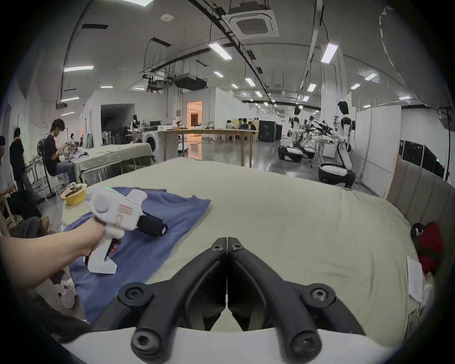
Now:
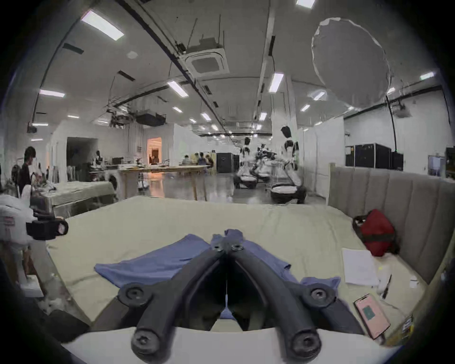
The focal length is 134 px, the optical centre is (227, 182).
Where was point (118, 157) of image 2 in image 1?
[156, 120]
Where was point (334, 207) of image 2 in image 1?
[393, 205]
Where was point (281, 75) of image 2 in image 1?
[336, 47]
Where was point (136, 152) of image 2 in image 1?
[175, 116]
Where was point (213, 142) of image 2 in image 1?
[254, 109]
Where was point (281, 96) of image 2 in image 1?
[333, 69]
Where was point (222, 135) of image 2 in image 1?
[266, 103]
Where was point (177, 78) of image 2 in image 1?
[219, 40]
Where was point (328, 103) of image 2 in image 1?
[379, 86]
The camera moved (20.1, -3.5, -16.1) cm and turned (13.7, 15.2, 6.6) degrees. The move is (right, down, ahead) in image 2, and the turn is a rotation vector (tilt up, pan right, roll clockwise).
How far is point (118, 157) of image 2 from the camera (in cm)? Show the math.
Same point in image 1: (156, 120)
Lens distortion: too large to triangulate
Depth by eye: about 588.0 cm
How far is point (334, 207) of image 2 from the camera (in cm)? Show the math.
Same point in image 1: (393, 205)
Lens distortion: too large to triangulate
Depth by eye: about 85.7 cm
